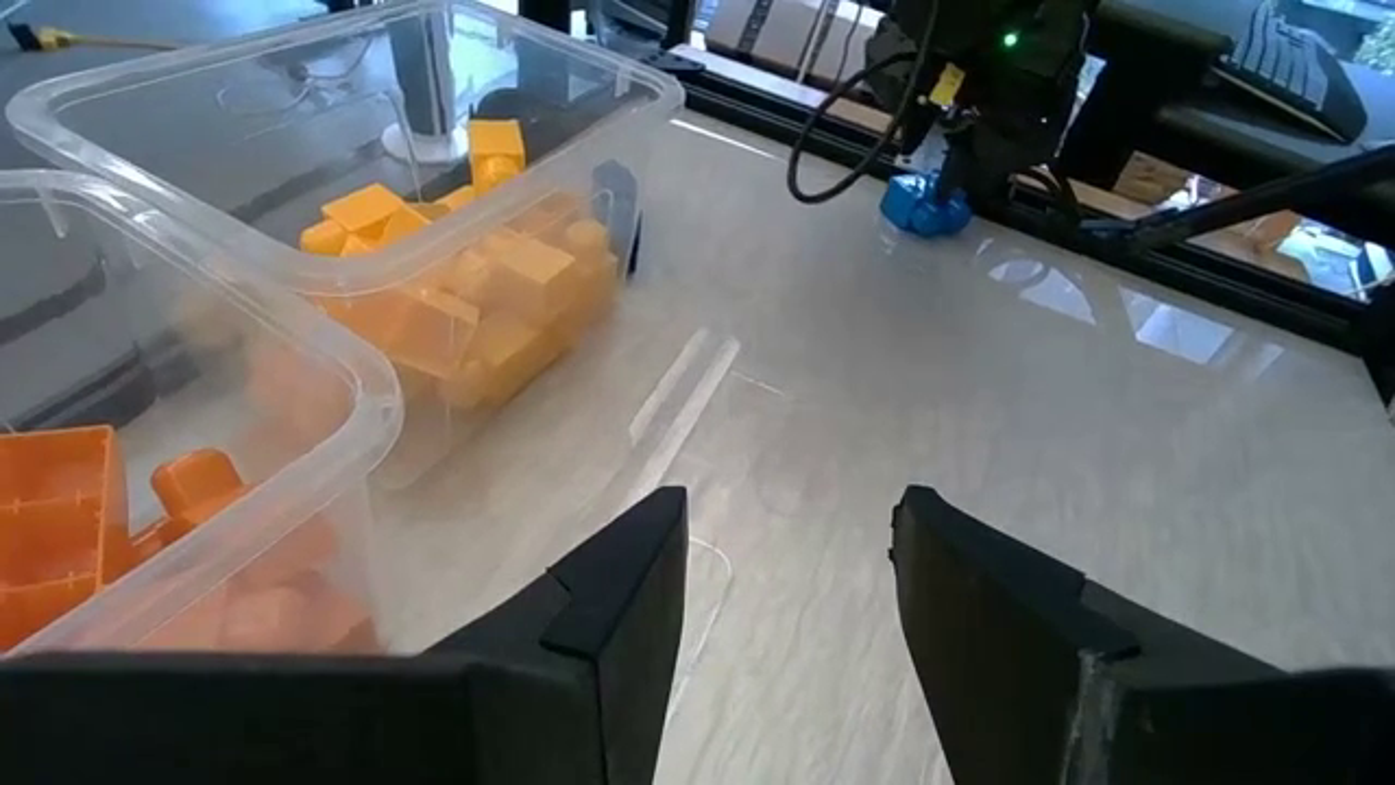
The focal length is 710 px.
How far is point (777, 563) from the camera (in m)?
0.364
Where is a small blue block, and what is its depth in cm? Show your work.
Location: (931, 219)
Opposite edges: (881, 204), (968, 204)
Span in the image = 968 - 881 = 87 px
Physical span: about 7.5 cm
Depth = focal length * physical span / span in the image = 710 * 7.5 / 87 = 61.2 cm
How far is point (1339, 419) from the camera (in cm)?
54.1
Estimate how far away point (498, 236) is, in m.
0.339
